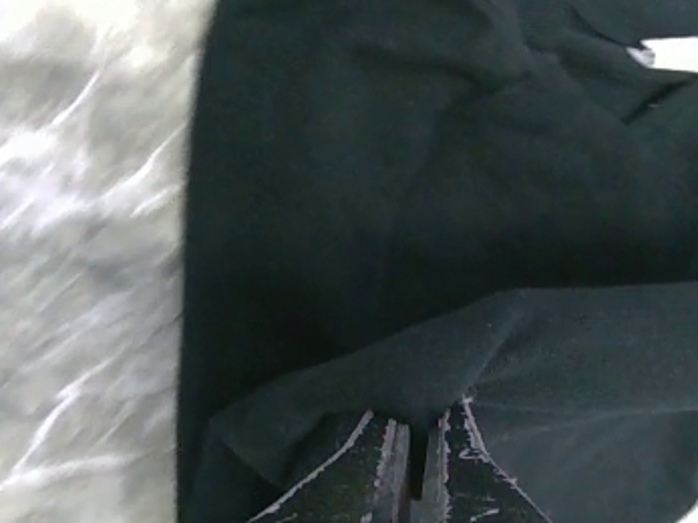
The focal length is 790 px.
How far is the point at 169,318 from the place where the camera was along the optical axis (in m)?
0.200

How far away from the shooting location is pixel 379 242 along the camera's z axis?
22.7 centimetres

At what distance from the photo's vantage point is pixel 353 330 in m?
0.226

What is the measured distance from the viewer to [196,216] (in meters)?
0.195

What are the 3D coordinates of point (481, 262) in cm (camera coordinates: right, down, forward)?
(4.2, 0.0, 24.6)

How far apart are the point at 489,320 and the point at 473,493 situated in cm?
7.7

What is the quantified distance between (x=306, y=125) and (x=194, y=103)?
0.099ft

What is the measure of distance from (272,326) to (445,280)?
58mm

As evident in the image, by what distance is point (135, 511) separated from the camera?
0.213 meters

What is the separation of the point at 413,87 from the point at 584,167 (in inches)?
2.90

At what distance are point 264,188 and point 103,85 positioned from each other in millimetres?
45

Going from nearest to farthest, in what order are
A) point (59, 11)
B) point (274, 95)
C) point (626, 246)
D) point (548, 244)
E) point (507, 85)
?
point (59, 11), point (274, 95), point (507, 85), point (548, 244), point (626, 246)

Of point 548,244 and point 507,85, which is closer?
point 507,85

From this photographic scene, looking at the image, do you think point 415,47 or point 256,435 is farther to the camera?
point 415,47

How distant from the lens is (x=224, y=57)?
18.7 cm

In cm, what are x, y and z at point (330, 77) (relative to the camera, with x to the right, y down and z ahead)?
(-0.4, -4.6, 20.3)

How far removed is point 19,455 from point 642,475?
238 millimetres

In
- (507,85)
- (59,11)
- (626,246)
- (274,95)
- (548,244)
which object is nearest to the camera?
(59,11)

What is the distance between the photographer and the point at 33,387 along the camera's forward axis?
7.31 inches

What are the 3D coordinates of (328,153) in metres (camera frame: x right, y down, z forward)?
(-0.005, -0.028, 0.209)

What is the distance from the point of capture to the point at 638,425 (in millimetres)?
303

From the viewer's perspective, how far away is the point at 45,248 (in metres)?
0.178

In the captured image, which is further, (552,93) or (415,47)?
(552,93)
